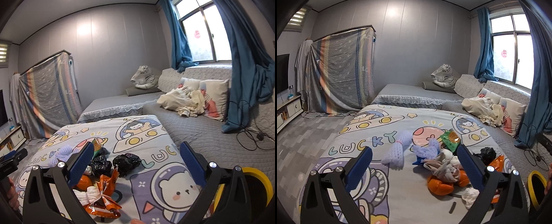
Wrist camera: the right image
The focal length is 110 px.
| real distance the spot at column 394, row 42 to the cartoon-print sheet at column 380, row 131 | 2.2 m |
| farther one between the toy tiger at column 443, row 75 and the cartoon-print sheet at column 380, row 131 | The toy tiger |
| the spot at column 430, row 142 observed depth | 0.3 m |
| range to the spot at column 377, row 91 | 2.2 m |
